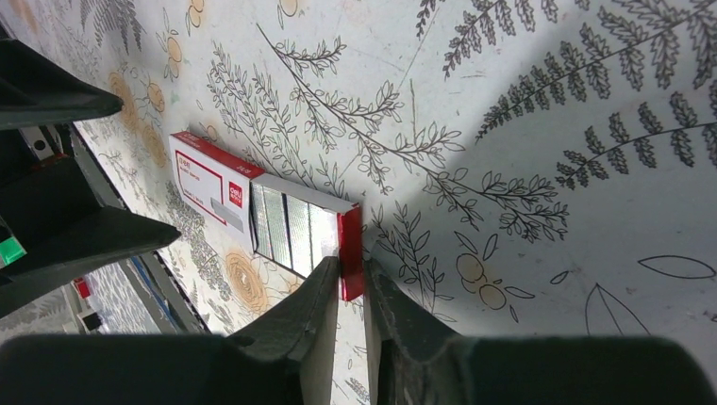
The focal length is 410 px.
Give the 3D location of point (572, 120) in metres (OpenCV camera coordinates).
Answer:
(0.046, -0.018, 0.088)

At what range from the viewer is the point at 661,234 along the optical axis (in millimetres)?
84

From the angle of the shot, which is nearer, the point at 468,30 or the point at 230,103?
the point at 468,30

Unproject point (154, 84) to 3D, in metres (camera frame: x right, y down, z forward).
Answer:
(-0.112, -0.065, 0.223)

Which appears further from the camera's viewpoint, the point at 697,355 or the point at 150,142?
the point at 150,142

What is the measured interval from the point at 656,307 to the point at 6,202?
291mm

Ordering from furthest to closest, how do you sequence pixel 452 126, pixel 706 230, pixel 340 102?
pixel 340 102, pixel 452 126, pixel 706 230

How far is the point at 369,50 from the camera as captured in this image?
118mm

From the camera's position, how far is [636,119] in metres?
0.080

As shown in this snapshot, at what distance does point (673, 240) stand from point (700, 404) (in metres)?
0.066

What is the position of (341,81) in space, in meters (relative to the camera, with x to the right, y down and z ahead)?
(-0.005, -0.038, 0.129)

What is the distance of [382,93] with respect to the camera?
120 millimetres

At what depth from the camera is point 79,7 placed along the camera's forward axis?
258 mm

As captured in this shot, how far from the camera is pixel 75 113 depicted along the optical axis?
178mm

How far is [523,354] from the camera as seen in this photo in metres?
0.032

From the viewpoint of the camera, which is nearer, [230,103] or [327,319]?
[327,319]

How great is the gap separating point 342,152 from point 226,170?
6.5 cm

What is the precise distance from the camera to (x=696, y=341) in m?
0.086

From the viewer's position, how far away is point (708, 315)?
0.273ft

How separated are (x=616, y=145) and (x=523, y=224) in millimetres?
29

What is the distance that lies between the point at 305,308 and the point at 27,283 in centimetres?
21.0

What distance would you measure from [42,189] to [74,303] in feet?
2.321

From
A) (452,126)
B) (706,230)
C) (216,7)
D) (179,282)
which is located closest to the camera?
(706,230)
